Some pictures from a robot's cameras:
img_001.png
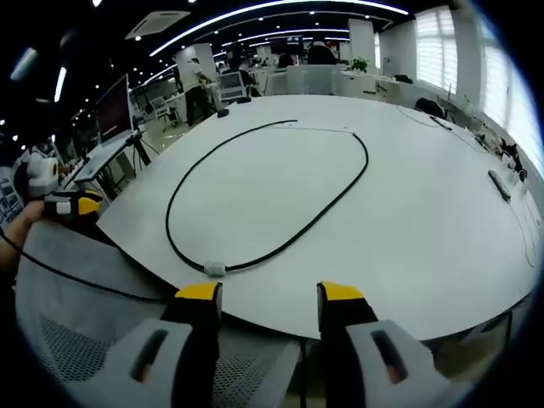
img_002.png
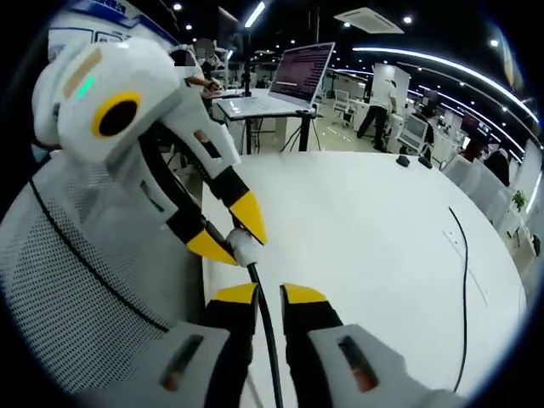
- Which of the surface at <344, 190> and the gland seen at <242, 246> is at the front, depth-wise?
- The gland seen at <242, 246>
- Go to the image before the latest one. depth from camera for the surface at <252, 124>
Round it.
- 26 in
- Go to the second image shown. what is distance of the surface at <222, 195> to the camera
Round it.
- 5 in
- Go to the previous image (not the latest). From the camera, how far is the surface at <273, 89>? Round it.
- 48 in
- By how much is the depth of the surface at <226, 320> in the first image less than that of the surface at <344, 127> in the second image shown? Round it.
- 157 in
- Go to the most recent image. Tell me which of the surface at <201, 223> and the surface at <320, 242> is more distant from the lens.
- The surface at <320, 242>
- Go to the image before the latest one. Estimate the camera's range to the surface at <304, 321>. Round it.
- 7 in
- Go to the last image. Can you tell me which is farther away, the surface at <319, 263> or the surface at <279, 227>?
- The surface at <279, 227>
